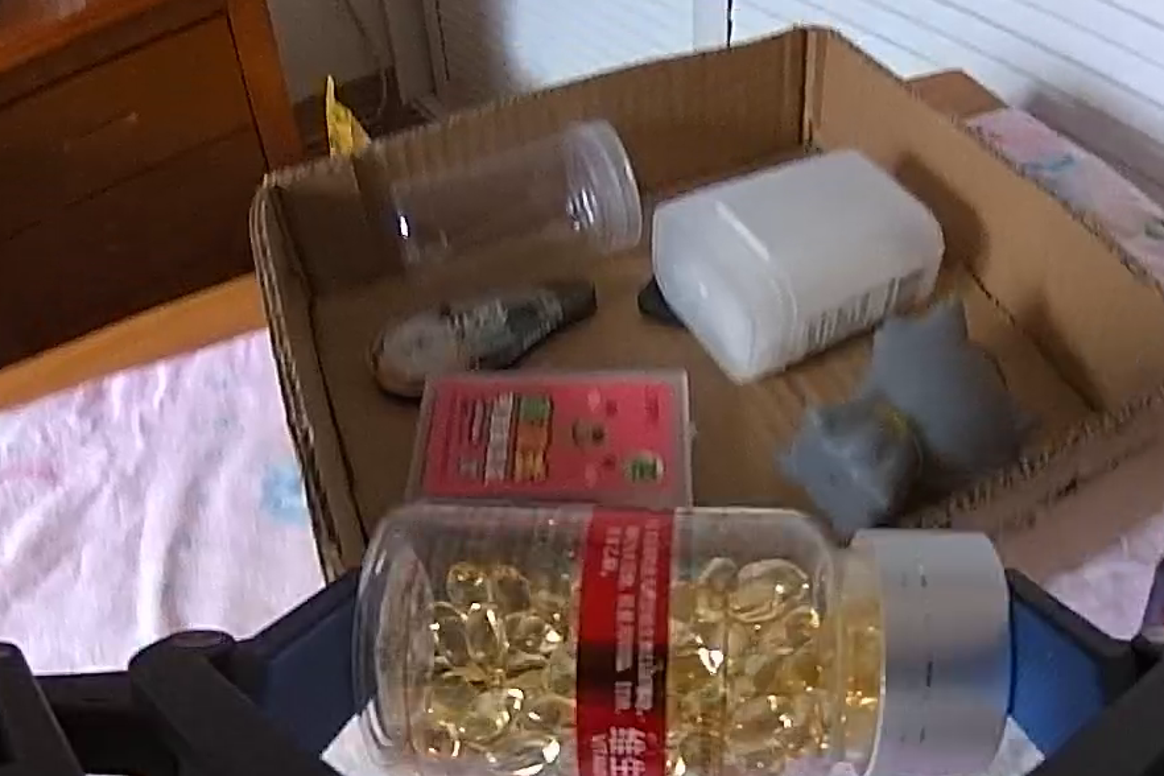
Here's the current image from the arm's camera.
Estimate the distance between the camera and the white container seen at (x=792, y=268). Measure in mm.
308mm.
Estimate the distance between the camera and the cardboard box seen at (x=1162, y=308). Measure in mm.
277mm.
Estimate the distance between the camera and the wooden nightstand seen at (x=79, y=123). Measure in mm.
894mm.
Estimate the distance between the camera and the pink card box seen at (x=554, y=440). Measure in mm.
303mm.
Work out how far the pink card box seen at (x=554, y=440) is from the wooden nightstand seen at (x=79, y=123). Measure in mm.
895mm.
